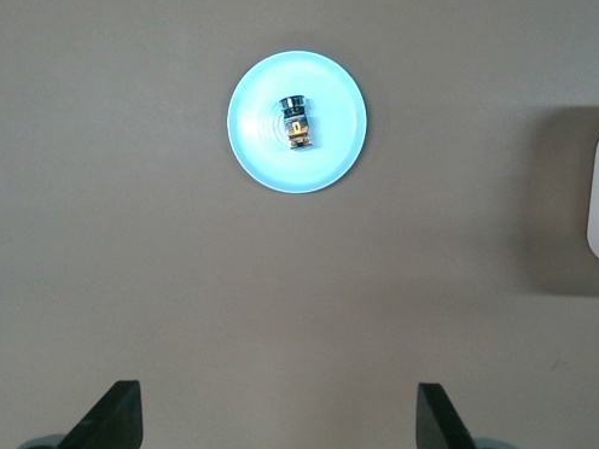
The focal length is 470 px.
Measured from the camera, the farther of the surface at x=144, y=395 and the surface at x=401, y=15 is the surface at x=144, y=395.
The distance from the camera to the surface at x=355, y=29 is 0.620 meters.
Measured from the camera, the surface at x=308, y=344 is 0.679 meters away.
The surface at x=502, y=198 has a depth from the camera of 0.633 meters.
The z-distance from the camera to the surface at x=290, y=286 is 0.670 meters.
The z-distance from the camera to the surface at x=139, y=104 is 0.653 meters.
In the real scene, the surface at x=401, y=15 and the surface at x=308, y=344 are separated by 0.471 meters, point to point.
